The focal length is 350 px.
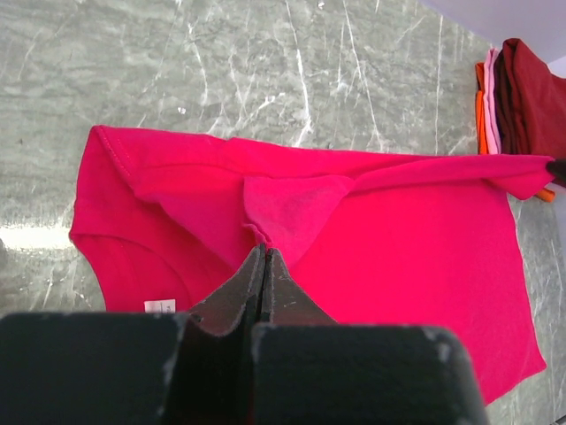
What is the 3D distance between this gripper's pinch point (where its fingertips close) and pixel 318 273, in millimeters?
240

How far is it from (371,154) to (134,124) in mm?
276

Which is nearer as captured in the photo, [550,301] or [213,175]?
[213,175]

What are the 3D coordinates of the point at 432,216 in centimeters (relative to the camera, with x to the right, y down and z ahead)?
(21.3, 0.2, 48.5)

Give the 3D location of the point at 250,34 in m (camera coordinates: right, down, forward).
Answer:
(-0.034, -0.198, 0.377)

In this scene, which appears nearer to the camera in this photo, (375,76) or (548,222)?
(375,76)

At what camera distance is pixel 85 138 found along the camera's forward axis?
0.275 m

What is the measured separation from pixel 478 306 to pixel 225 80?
466 mm

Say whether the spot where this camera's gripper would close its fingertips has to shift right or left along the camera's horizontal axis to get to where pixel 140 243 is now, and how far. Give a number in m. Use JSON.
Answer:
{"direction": "left", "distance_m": 0.108}

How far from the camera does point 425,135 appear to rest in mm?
517

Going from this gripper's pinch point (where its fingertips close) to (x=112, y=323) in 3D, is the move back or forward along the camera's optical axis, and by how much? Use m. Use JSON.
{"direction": "back", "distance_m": 0.116}

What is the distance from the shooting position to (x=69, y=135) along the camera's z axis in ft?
0.884

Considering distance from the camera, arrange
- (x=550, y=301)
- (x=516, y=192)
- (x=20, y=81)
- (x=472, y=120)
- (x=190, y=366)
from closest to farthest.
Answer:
1. (x=190, y=366)
2. (x=20, y=81)
3. (x=516, y=192)
4. (x=472, y=120)
5. (x=550, y=301)

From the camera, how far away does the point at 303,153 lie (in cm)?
37.7

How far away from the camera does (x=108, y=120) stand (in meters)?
0.286

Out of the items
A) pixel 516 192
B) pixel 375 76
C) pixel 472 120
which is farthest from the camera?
pixel 472 120

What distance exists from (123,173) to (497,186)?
55.5 centimetres

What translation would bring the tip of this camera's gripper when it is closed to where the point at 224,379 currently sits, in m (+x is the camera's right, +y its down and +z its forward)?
(-0.003, 0.009, -0.094)

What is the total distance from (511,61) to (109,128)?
0.610m

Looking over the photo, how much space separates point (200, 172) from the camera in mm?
300

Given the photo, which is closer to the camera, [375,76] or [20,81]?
[20,81]

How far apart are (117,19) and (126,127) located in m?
0.099

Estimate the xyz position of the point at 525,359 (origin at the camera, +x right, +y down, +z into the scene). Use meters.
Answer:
(0.382, 0.226, 0.536)

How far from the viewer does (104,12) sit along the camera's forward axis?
0.298m

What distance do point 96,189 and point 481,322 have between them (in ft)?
1.719

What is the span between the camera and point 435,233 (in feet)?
1.586

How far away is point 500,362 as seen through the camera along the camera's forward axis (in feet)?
1.651
